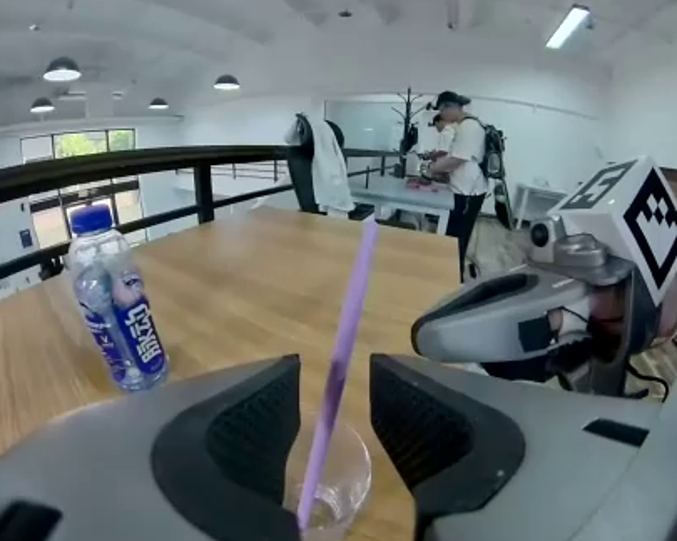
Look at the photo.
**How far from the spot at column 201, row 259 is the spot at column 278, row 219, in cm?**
39.1 centimetres or so.

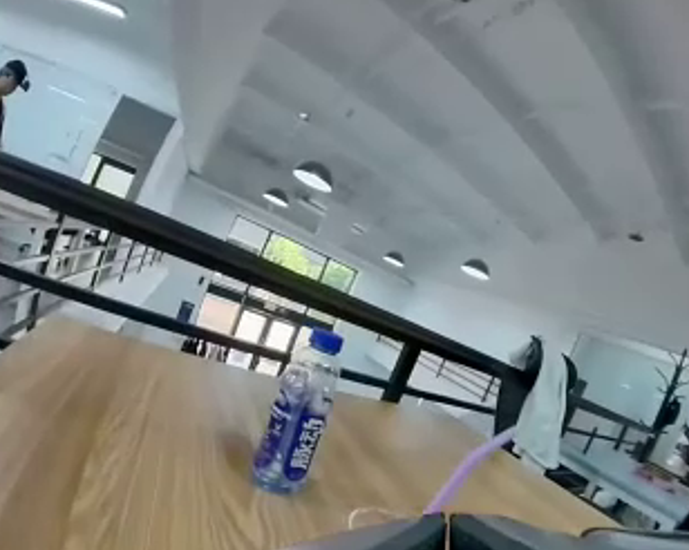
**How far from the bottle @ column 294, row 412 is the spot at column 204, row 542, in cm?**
16.8 centimetres or so.

